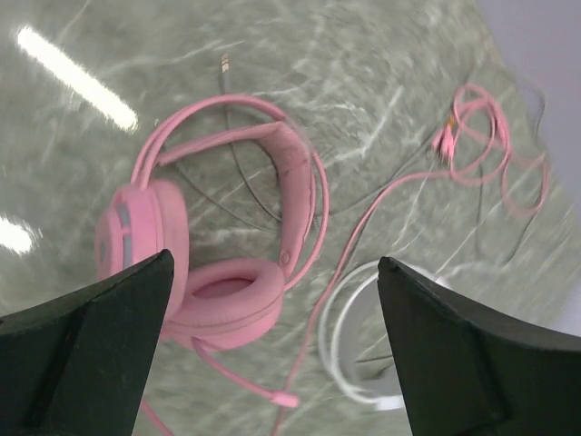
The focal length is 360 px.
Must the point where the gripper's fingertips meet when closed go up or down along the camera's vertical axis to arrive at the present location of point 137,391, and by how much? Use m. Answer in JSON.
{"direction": "down", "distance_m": 0.039}

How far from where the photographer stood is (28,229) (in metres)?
0.279

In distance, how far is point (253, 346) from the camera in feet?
1.305

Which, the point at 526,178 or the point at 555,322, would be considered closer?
the point at 526,178

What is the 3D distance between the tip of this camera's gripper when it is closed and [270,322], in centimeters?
14.9

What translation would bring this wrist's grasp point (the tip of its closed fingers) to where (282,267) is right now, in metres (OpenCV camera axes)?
(0.000, 0.029, 0.202)

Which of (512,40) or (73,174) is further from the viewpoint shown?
(512,40)

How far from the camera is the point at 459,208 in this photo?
1.722 ft

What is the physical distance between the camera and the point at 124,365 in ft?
0.353

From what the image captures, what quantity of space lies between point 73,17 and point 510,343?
1.114 feet

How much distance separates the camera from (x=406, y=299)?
0.381 ft

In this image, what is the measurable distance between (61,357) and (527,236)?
730 millimetres

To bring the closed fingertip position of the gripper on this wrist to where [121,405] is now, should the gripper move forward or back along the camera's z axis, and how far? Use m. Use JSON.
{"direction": "back", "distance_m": 0.043}

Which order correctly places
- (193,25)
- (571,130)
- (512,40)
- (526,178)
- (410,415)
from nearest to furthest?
(410,415) → (193,25) → (512,40) → (571,130) → (526,178)

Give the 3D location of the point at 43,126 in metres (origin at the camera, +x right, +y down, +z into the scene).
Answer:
(-0.190, -0.072, 0.271)

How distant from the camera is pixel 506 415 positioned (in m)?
0.064

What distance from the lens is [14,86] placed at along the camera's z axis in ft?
0.850

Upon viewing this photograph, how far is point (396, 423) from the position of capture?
0.545 m

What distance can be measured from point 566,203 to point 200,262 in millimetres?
702

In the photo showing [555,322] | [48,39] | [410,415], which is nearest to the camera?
[410,415]

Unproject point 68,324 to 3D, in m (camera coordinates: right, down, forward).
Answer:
(-0.050, 0.024, 0.080)

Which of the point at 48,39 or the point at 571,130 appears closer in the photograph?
the point at 48,39

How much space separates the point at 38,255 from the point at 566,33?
24.67 inches

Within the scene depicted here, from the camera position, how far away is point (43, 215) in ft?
0.924

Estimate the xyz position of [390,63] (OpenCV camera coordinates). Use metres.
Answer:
(0.120, -0.186, 0.418)

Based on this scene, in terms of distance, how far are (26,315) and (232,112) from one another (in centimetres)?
28.7

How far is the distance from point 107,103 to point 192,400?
0.302 meters
